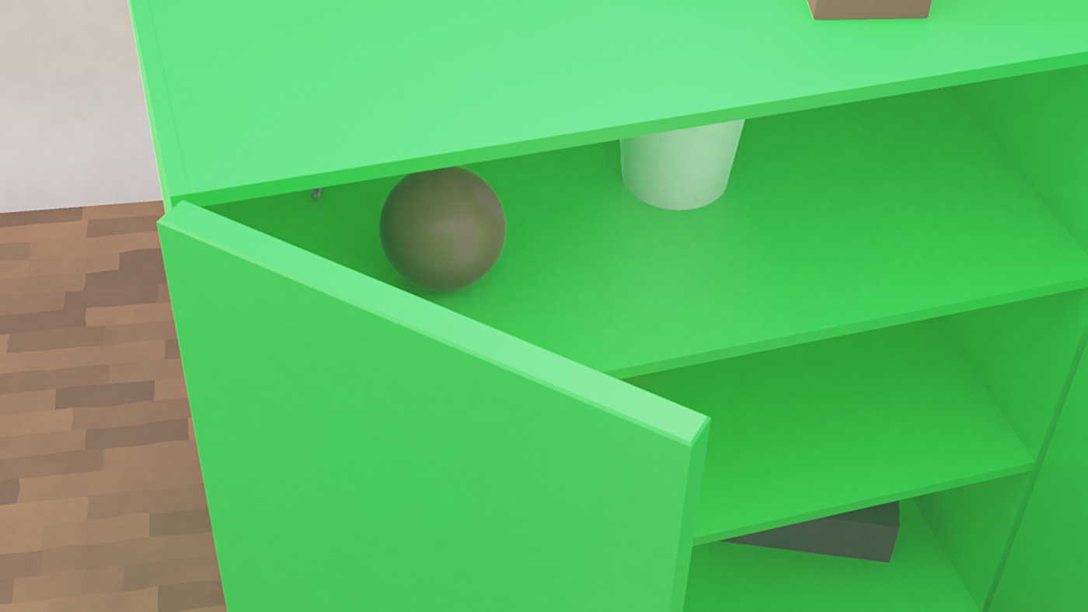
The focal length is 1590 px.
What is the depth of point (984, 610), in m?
0.923
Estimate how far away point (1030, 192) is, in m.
0.786
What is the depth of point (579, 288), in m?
0.726
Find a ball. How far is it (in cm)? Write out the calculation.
Pixel: (442, 228)
Opposite edges: (380, 240), (505, 220)
Size in pixels = √((505 - 380)² + (240 - 220)²) = 127 px
Real size ≈ 5.5 cm
Distance from the camera = focal length · real size / size in pixels = 1590 · 5.5 / 127 = 68.9 cm
